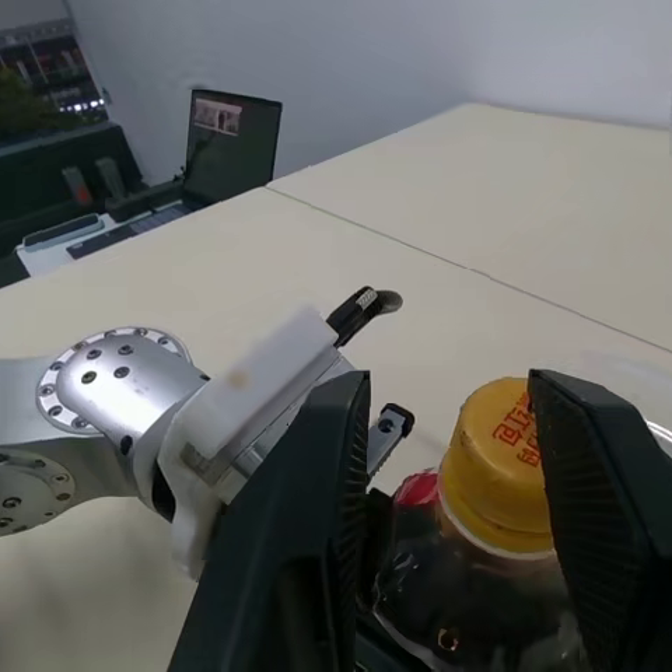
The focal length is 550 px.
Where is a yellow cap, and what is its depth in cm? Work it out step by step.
Position in the image: (507, 455)
Edge pixels: (477, 390), (501, 556)
Span in pixels = sqrt((501 - 477)^2 + (556 - 390)^2) = 168 px
Real span ≈ 3.1 cm
Distance from the camera = focal length * real span / span in pixels = 550 * 3.1 / 168 = 10.1 cm
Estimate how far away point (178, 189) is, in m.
1.074
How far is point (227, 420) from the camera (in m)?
0.129
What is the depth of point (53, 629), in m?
0.255
